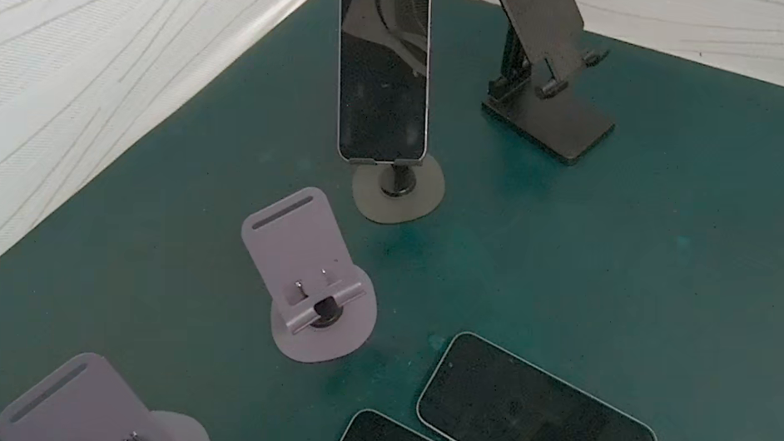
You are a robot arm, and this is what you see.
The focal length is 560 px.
Would the NumPy slice img[:, img.shape[1] // 2:] include the black phone stand near x=535, y=0? Yes.
Suppose the image were accidentally flipped top-to-bottom. On which side of centre would the black phone stand near x=535, y=0 then be, right or left? Right.
